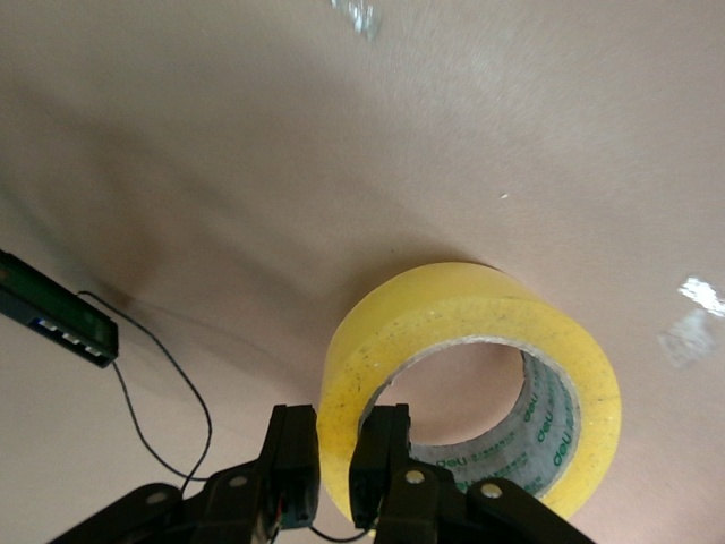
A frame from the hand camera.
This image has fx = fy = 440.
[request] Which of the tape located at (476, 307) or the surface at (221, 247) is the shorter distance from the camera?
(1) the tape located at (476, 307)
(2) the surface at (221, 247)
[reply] 1
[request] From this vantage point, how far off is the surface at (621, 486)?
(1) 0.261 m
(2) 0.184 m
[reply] 1
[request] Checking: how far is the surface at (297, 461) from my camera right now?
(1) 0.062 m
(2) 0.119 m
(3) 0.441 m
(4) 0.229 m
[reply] 2
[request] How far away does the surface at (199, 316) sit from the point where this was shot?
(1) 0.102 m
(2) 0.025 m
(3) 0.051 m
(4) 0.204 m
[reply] 4
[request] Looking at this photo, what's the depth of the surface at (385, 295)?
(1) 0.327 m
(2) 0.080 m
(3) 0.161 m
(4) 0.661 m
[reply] 3
